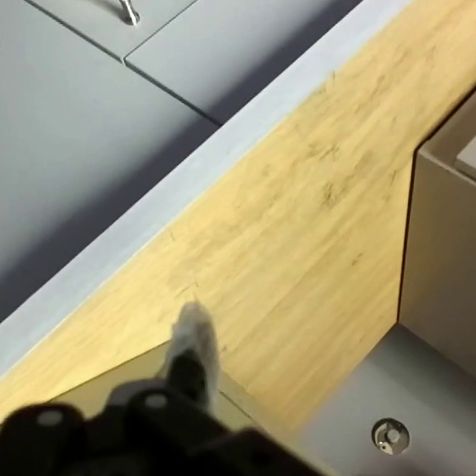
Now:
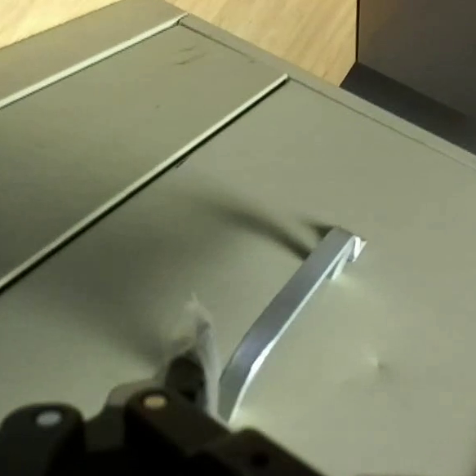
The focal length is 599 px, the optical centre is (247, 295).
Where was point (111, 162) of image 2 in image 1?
out of view
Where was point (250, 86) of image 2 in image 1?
hidden
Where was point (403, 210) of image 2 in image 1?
out of view
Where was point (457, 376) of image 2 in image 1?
out of view
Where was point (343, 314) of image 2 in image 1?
out of view
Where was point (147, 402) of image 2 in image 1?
on the gripper
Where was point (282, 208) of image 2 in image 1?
out of view
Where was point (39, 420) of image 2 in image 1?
on the gripper
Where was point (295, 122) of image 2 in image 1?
out of view
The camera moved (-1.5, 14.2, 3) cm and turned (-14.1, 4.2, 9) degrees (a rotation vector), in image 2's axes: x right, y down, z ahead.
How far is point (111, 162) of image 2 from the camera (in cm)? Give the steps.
Match in image 1: out of view, so can't triangulate
Estimated depth ≈ 30.5 cm
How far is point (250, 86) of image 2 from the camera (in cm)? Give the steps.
Match in image 1: hidden, so can't triangulate
Estimated depth ≈ 37.1 cm
